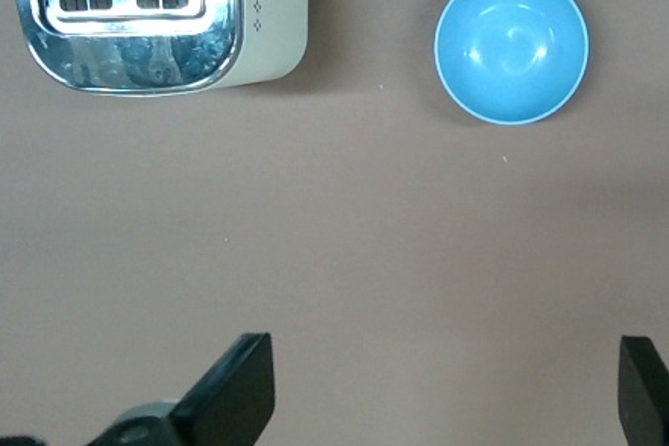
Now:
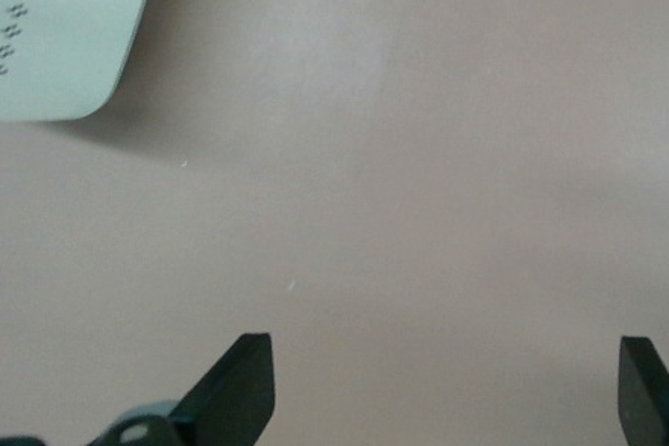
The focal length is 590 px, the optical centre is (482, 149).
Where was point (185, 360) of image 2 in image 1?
[437, 260]
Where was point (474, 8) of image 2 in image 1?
out of view
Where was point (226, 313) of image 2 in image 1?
[458, 210]
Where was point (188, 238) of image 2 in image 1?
[407, 158]
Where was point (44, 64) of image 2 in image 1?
[276, 30]
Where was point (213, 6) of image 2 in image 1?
out of view
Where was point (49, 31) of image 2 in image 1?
out of view
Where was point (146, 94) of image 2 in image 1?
[331, 48]
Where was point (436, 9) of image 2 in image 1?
out of view
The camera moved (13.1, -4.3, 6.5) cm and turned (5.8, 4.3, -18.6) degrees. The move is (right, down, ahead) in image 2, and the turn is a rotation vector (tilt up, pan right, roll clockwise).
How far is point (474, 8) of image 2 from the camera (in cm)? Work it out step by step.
Match in image 1: out of view, so can't triangulate
Depth by eye ≈ 50.6 cm
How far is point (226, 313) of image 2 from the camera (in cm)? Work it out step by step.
Match in image 1: (458, 210)
Lens distortion: small
With the camera's turn undone = (458, 210) rotated by (-5.8, -4.3, 18.6) degrees = (385, 252)
Parallax in x = 385 - 226 = 159 px
Pixels from centre = 385 - 482 = -97 px
Depth = (focal length · move right - pixels from centre · move ahead) / parallax = (590 · 13.1 - (-97) · 6.5) / 159 = (7729 - (-630.5)) / 159 = 8359.5 / 159 = 52.6 cm
